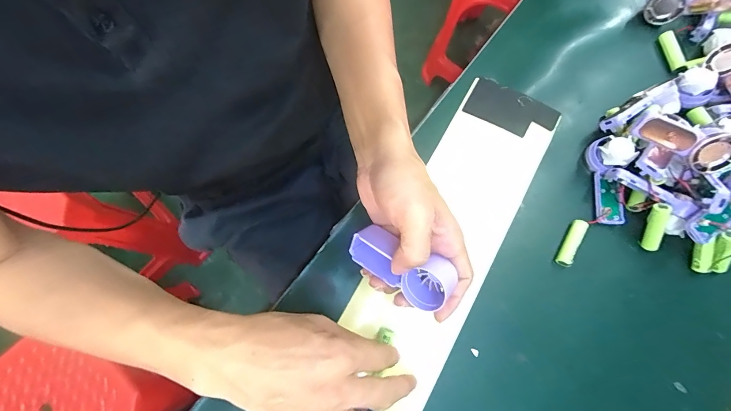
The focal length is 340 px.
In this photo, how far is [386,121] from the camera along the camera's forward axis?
0.283 m

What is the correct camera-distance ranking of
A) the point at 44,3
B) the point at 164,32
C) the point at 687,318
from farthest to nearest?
the point at 687,318 > the point at 164,32 > the point at 44,3

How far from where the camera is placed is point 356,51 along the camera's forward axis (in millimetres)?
322

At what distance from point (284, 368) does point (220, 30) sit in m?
0.259

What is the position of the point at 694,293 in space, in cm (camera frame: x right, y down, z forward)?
(33.0, 8.9, 33.8)

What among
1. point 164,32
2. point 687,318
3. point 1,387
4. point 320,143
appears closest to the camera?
point 164,32

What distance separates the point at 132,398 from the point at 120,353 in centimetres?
45.8

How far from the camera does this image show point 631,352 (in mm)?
326

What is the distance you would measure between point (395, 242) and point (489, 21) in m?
1.474

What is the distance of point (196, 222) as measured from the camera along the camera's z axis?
49.6 centimetres

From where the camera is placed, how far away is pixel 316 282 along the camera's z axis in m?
0.344

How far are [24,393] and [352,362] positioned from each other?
2.437 ft

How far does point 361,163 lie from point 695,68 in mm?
409

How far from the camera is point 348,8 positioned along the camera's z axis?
332mm

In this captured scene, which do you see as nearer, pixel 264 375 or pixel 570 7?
pixel 264 375

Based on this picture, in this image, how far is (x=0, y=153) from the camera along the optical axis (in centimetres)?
22.0

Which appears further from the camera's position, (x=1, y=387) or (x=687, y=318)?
(x=1, y=387)

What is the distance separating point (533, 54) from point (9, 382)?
102.2 cm

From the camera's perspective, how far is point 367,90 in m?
0.304

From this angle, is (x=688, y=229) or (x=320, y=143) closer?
(x=688, y=229)

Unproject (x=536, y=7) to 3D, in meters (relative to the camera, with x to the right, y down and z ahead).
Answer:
(0.244, -0.282, 0.479)

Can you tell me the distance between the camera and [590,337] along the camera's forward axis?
33.1 cm

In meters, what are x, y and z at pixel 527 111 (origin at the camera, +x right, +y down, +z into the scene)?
(0.189, -0.110, 0.394)
